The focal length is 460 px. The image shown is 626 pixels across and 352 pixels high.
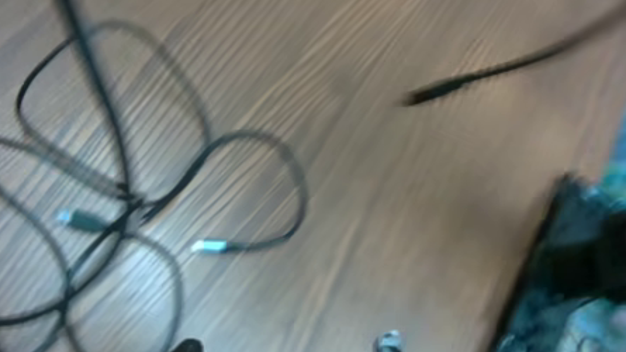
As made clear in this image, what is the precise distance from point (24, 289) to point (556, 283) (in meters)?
0.535

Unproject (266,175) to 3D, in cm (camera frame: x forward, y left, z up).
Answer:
(47.9, 4.9, 0.0)

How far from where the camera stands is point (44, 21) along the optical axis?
447 mm

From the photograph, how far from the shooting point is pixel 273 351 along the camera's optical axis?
0.423 metres

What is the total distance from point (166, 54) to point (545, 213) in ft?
1.652

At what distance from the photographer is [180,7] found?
19.98 inches

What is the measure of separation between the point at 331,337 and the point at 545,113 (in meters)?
0.452

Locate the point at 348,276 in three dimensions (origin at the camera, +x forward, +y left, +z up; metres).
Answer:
(0.476, -0.036, -0.106)

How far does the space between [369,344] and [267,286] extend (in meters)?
0.121

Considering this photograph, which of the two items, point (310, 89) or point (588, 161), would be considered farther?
point (588, 161)

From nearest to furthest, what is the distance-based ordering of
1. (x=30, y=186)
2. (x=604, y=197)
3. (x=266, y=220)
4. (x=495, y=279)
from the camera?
1. (x=30, y=186)
2. (x=266, y=220)
3. (x=495, y=279)
4. (x=604, y=197)

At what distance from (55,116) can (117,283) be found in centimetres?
16.9

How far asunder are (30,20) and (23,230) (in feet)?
0.687

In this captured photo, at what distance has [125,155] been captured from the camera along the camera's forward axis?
1.421 ft

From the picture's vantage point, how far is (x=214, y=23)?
0.516m

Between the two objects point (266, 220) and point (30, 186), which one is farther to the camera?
point (266, 220)

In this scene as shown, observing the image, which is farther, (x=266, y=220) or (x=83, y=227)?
(x=266, y=220)

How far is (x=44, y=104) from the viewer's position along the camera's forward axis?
0.421 meters

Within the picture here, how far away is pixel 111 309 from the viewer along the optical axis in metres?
0.385

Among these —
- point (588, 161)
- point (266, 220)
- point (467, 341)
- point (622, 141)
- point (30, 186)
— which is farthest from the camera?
point (622, 141)

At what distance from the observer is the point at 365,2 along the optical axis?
60.8cm

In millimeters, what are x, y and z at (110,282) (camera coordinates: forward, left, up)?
(392, 180, -94)

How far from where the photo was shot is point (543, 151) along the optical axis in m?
0.638
